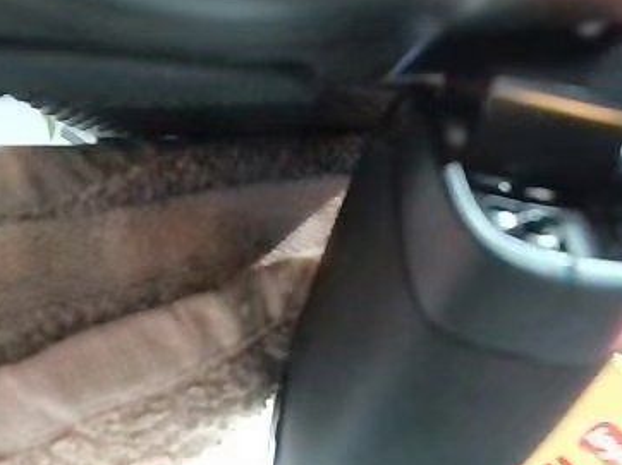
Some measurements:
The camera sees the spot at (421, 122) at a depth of 6.5 centimetres.
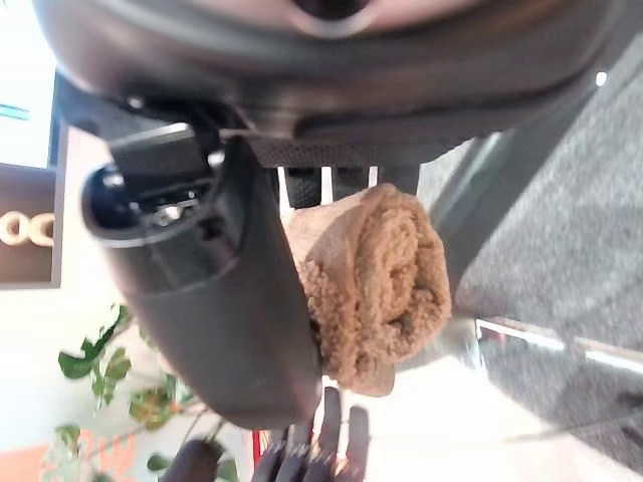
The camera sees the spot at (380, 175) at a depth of 10.4 centimetres.
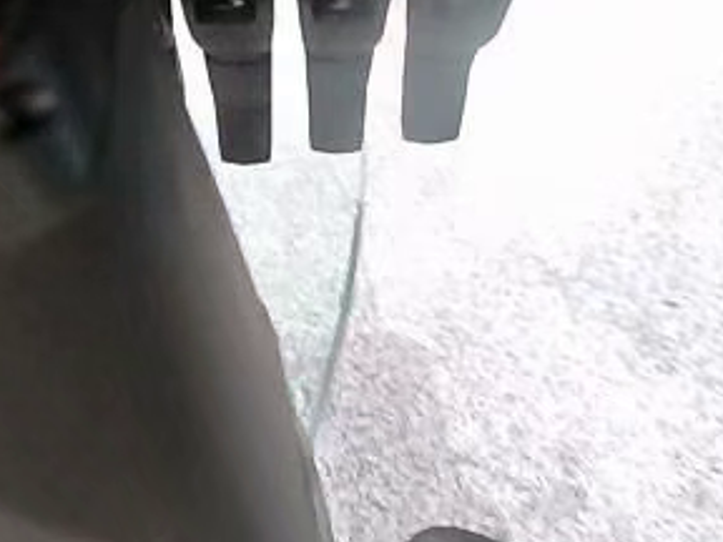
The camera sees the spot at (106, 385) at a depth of 6.6 centimetres.
